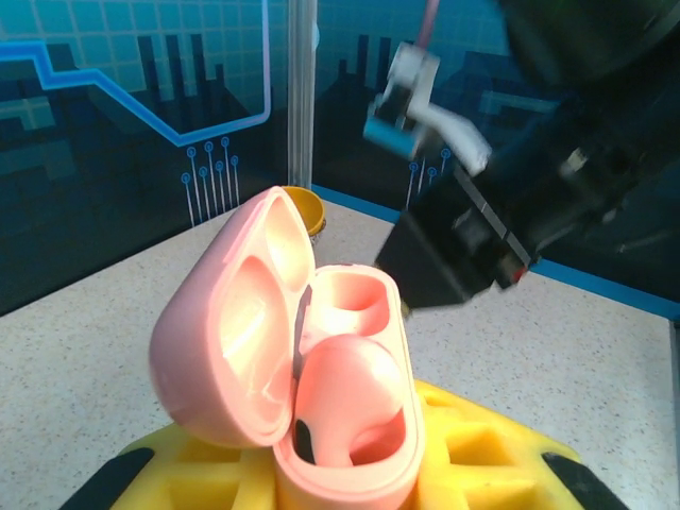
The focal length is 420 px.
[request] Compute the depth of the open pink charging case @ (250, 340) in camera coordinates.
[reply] Around 0.059 metres.
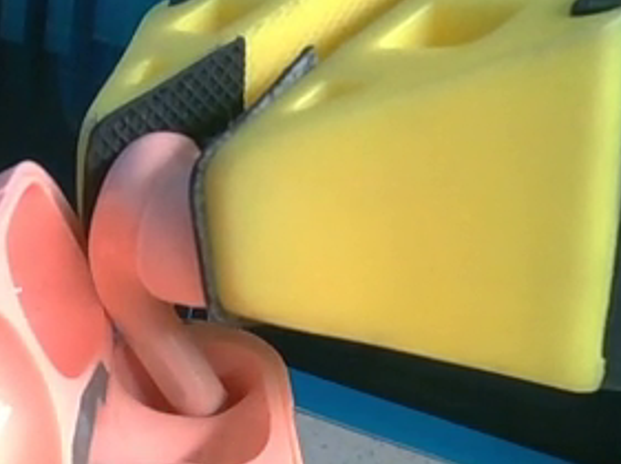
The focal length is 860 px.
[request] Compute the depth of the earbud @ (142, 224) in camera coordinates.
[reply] Around 0.081 metres.
